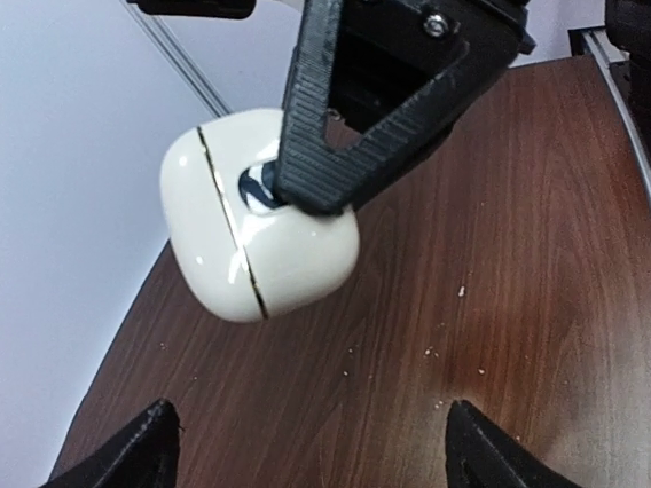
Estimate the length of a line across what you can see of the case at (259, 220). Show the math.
Real size ≈ 5.0 cm
Opposite edges: (220, 118), (293, 309)
Size in the image = √((293 − 220)² + (309 − 118)²) = 204 px
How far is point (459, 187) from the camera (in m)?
0.39
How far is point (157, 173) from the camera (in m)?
0.70
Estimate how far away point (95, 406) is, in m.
0.47
